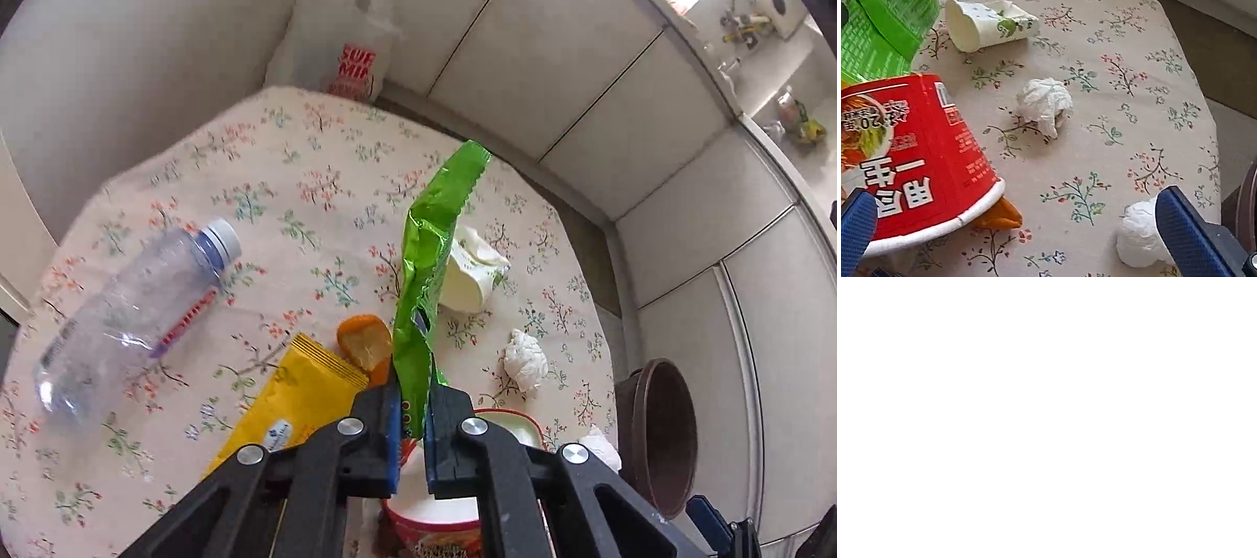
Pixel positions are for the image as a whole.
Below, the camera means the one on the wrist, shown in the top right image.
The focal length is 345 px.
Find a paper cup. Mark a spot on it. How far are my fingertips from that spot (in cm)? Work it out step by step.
Where the fingertips would meet: at (1021, 191), depth: about 12.9 cm
Paper cup: at (991, 23), depth: about 32.7 cm
Forward = object depth - fingertip depth = 32.7 - 12.9 = 19.8 cm
Right of the fingertips: about -2.8 cm
Down from the fingertips: about -10.7 cm
Total distance = sqrt(forward^2 + right^2 + down^2) = sqrt(19.8^2 + (-2.8)^2 + (-10.7)^2) = 22.7 cm
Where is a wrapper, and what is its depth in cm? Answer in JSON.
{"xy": [879, 0], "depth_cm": 23.4}
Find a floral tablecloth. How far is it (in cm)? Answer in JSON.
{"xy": [1074, 79], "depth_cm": 34.1}
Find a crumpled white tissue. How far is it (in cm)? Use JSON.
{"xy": [1138, 234], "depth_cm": 21.8}
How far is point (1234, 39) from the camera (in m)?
0.911
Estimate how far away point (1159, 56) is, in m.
0.388
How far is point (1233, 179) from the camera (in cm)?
59.2
